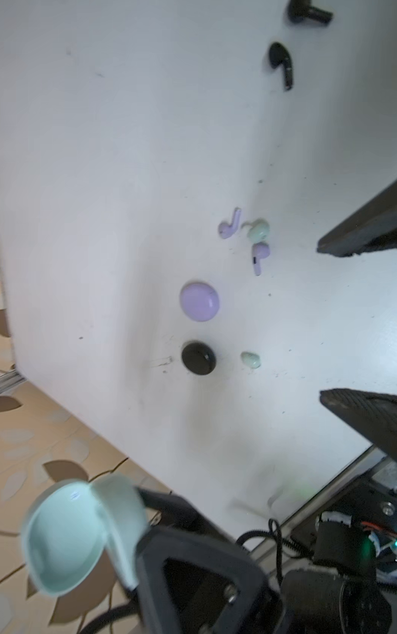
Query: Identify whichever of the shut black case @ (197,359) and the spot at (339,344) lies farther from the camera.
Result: The shut black case @ (197,359).
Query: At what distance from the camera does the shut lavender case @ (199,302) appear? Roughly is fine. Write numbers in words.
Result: Three hundred fifteen millimetres.
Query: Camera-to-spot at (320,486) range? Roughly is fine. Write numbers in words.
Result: Three hundred fifty-eight millimetres.
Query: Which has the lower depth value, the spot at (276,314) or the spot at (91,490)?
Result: The spot at (91,490).
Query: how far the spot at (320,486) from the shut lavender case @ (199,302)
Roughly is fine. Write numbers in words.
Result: Three hundred four millimetres.
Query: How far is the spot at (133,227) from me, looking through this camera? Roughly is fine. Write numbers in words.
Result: Three hundred forty-four millimetres.
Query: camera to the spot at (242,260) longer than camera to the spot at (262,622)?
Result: Yes.
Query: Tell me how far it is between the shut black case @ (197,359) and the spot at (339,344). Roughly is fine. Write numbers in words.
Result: One hundred sixty-two millimetres.
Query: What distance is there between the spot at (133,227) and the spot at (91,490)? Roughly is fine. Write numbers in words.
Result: Three hundred two millimetres.
